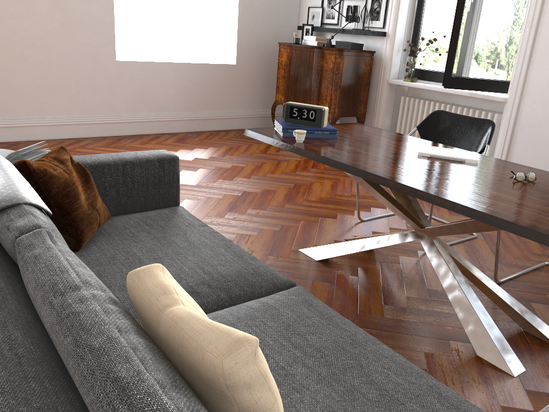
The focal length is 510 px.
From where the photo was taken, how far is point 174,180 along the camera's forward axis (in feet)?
9.57

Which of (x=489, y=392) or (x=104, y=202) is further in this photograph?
(x=104, y=202)

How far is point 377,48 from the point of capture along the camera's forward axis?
245 inches

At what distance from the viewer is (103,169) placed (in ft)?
8.72

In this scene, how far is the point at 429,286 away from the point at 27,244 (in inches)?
90.6

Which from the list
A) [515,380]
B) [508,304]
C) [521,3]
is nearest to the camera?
[515,380]

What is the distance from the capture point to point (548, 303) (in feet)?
9.51

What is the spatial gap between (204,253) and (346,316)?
84 centimetres

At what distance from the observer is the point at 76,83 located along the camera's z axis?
19.2 ft

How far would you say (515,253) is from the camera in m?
3.59

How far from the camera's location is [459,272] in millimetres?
2621

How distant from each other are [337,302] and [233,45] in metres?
5.07

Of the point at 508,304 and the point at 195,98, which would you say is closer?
the point at 508,304

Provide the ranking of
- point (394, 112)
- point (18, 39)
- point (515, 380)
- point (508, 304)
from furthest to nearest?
point (394, 112), point (18, 39), point (508, 304), point (515, 380)

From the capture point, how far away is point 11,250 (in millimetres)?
1479

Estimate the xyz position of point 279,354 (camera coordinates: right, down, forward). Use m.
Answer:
(0.01, 0.47, 1.61)

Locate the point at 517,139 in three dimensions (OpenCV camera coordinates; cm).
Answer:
(237, -65, 495)

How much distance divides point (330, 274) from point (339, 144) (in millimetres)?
773

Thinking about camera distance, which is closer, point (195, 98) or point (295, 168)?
point (295, 168)

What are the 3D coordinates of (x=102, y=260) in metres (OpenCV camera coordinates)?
(-0.73, 0.23, 2.17)

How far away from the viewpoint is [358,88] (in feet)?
20.3

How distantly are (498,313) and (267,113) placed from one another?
529cm

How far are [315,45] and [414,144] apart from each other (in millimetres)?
3673
